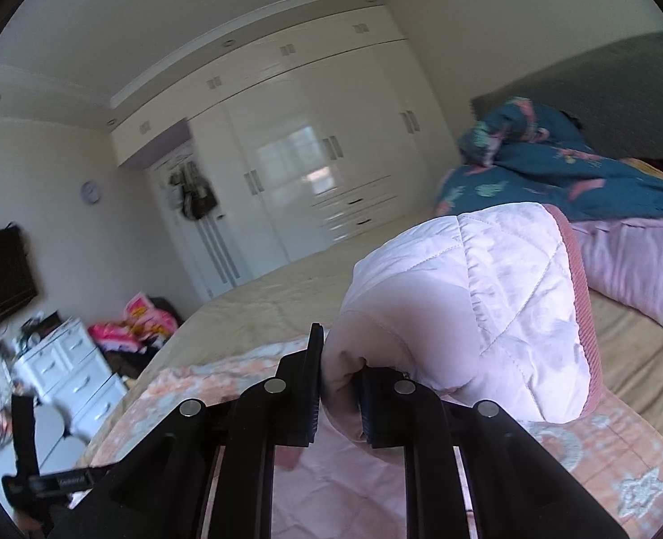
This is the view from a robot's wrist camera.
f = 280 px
Please report the distance between the lens and the spot at (336, 171).
A) 14 feet
B) 8 feet
C) 26 feet
B
Compared with the spot at (358, 343), is the spot at (102, 233) farther from the camera?
A) No
B) Yes
B
How far back from the lens is the spot at (125, 261)?
A) 32 feet
B) 15 feet
C) 68 feet
D) 7 feet
D
How far into the scene is the spot at (393, 98), counting from the camera?
A) 11 feet
B) 5 feet
C) 7 feet
D) 15 feet
C
Give an estimate of the distance between the spot at (358, 343) and the spot at (102, 233).
A) 2 feet
B) 9 feet
C) 20 feet
D) 4 feet
B
